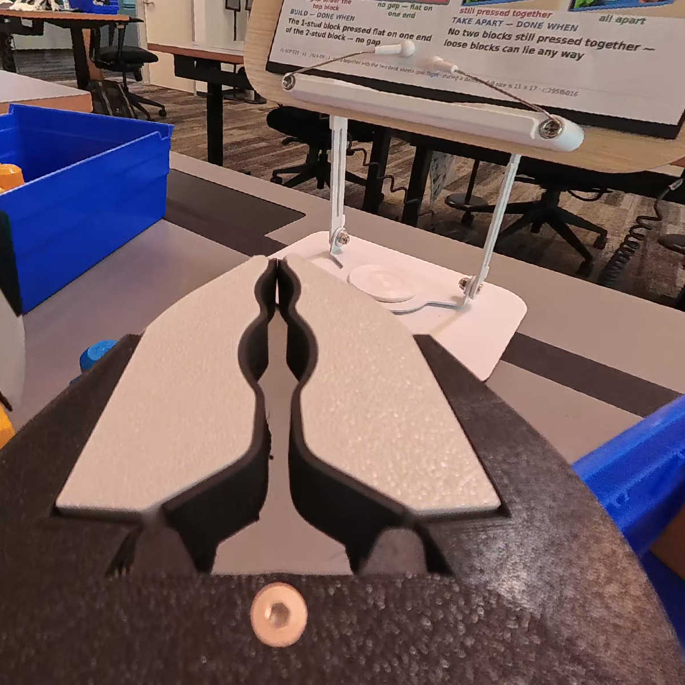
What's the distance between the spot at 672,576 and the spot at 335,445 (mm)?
250 millimeters
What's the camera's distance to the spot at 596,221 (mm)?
2810 millimeters
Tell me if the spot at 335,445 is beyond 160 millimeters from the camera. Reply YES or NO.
NO
